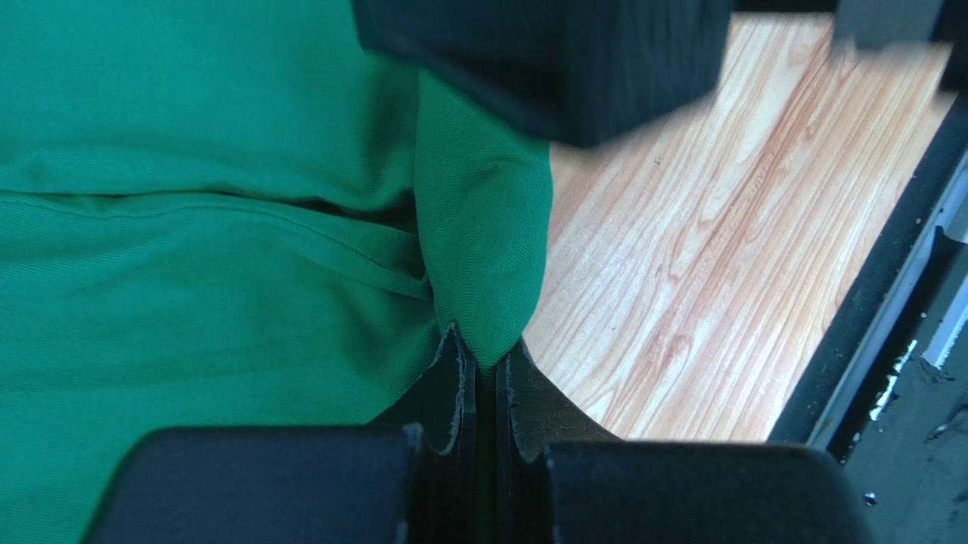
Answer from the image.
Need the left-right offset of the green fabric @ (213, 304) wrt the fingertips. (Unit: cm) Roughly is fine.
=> 9 centimetres left
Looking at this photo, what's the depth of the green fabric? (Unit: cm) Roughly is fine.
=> around 15 centimetres
